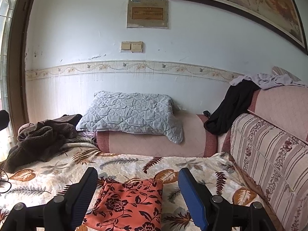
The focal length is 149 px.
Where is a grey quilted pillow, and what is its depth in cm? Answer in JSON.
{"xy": [131, 112], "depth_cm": 86.6}
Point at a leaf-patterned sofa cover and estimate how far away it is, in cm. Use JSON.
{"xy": [201, 164], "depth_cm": 78.6}
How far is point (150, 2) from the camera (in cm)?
85.9
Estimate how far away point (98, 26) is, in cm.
97.0
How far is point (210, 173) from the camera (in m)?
0.696
